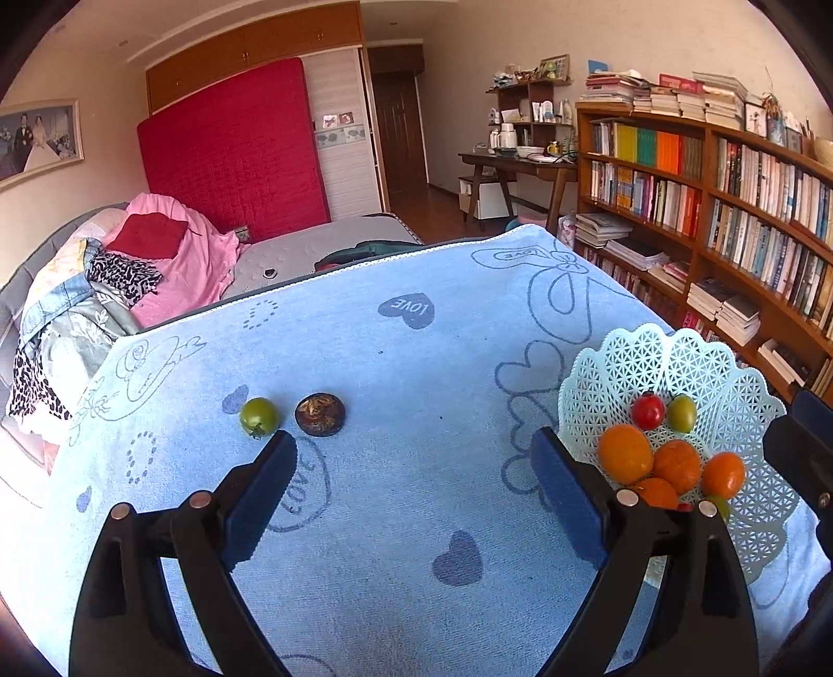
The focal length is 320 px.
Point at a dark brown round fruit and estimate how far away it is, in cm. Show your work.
Position in the image: (319, 414)
Edges: (320, 392), (320, 437)
Size in pixels = 437 - 392 = 45 px
Real size ≈ 3.6 cm
Depth = focal length × real size / size in pixels = 320 × 3.6 / 45 = 25.6 cm
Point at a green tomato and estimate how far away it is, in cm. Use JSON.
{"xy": [259, 417], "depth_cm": 23.5}
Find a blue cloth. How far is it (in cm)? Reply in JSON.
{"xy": [417, 365], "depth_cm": 29.9}
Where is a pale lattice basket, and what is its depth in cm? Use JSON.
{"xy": [677, 360], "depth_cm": 20.6}
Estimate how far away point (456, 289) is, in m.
0.39
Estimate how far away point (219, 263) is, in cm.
158.4
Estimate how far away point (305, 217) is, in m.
2.71
